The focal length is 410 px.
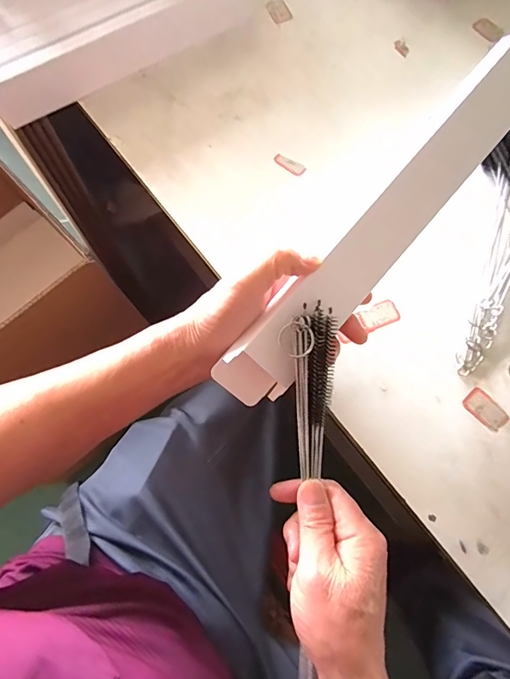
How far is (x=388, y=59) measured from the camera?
0.464 m

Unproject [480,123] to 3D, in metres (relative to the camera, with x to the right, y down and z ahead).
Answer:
(0.171, -0.163, 0.309)

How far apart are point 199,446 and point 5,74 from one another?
0.431 meters

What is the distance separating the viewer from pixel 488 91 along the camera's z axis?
30.4 centimetres

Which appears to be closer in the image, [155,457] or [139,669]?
[139,669]

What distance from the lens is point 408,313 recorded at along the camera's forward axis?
0.374 metres

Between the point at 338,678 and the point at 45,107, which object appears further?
the point at 45,107

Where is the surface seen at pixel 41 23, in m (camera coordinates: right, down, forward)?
(-0.225, -0.332, 0.434)

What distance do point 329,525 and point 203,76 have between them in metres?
0.478

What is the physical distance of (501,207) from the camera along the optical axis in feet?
1.281

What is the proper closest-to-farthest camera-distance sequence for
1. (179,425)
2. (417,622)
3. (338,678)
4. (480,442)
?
(338,678) → (480,442) → (179,425) → (417,622)

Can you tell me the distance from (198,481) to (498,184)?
434mm

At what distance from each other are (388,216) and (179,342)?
0.593 feet

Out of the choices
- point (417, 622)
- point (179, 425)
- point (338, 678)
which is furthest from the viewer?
point (417, 622)

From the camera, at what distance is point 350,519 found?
28.4 cm

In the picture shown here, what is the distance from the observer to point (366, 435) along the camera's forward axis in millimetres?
347

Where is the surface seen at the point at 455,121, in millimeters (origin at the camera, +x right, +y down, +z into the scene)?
(148, -161, 302)

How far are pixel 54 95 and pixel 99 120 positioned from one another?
0.167ft

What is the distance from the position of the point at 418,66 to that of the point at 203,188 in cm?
27.9

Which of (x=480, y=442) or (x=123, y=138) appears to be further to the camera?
(x=123, y=138)

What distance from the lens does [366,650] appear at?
0.242 meters

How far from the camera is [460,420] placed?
1.130 ft

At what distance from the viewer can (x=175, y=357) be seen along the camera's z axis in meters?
0.304
